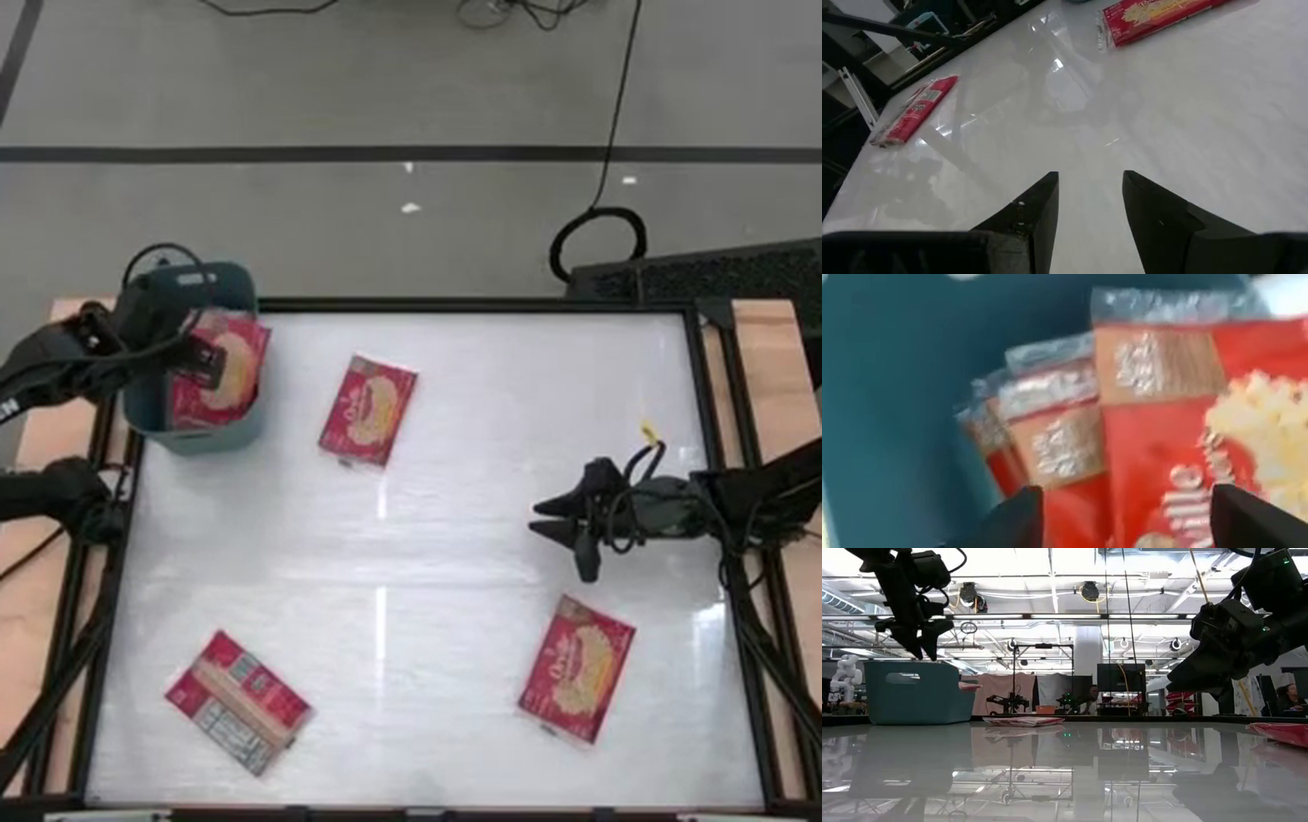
Lining my fingers up with the top bag near (x=1257, y=442) takes a sideways move of 4.7 cm to the right.
Depth-wise, along the approach, the top bag near (x=1257, y=442) lies in front of the fingers by 5.2 cm.
